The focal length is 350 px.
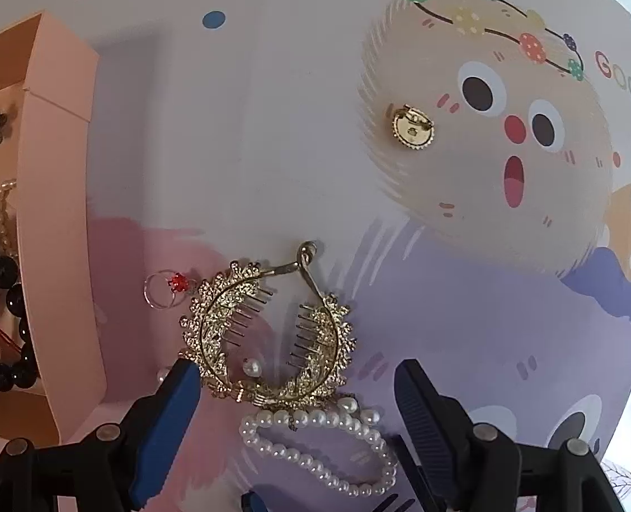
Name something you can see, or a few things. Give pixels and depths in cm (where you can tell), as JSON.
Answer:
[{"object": "white pearl bracelet", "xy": [324, 448]}, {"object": "gold hair comb clip", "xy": [271, 334], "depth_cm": 14.5}, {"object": "red charm", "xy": [165, 288], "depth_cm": 13.9}, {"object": "round gold brooch", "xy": [411, 127], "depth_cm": 13.8}, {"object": "pink box", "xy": [0, 230]}]

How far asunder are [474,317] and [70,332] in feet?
0.60

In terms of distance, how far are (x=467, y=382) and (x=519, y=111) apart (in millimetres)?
145

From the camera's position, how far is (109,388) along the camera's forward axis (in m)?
0.14

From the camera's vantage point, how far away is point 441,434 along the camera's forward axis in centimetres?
7.9

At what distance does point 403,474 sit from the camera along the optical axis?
162 mm

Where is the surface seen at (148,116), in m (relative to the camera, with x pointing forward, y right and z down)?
(0.130, -0.073, -0.062)

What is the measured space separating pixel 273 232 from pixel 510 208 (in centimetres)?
11.6

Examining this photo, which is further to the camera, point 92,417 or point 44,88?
point 92,417

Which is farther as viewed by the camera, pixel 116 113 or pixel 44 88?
pixel 116 113

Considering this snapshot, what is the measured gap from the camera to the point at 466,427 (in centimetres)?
7.8

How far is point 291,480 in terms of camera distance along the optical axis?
15.5 centimetres

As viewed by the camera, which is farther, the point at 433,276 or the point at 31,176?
the point at 433,276

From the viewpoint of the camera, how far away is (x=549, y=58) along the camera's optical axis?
146 mm

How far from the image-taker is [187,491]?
151mm

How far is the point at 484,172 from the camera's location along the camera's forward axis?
0.15 m

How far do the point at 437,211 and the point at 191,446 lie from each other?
16.6cm

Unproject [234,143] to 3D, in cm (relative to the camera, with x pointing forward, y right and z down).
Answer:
(13.6, -3.4, -4.7)
